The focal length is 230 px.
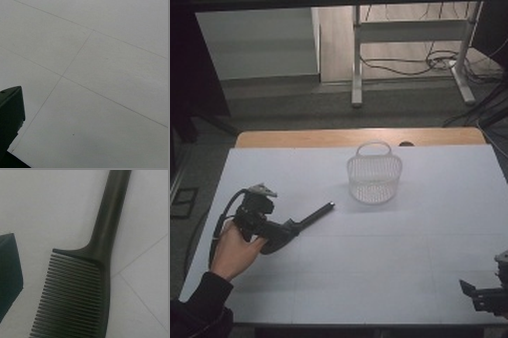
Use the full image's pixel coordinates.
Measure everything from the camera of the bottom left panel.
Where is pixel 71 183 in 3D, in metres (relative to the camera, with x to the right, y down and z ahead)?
(-0.010, -0.063, 0.209)

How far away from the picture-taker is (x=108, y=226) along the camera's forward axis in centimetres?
18.6

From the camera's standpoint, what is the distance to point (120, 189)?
0.196 metres

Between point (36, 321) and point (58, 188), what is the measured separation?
113mm

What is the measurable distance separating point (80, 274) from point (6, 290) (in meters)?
0.097

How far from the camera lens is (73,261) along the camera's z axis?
0.588 ft

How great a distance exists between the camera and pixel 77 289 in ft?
0.571

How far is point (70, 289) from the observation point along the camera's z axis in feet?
0.573

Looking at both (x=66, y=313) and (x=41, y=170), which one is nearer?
(x=66, y=313)

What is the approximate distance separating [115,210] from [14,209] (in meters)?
0.083

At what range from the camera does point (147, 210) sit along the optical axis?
0.667 feet

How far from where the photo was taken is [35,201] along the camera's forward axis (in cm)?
20.2

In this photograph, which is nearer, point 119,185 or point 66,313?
point 66,313

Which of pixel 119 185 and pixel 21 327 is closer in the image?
pixel 21 327

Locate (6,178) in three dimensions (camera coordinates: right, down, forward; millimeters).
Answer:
(-64, -64, 208)

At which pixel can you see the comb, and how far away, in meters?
[79,310], 0.170 meters

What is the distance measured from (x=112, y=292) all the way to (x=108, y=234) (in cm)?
4.7

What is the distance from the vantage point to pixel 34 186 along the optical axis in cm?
20.7
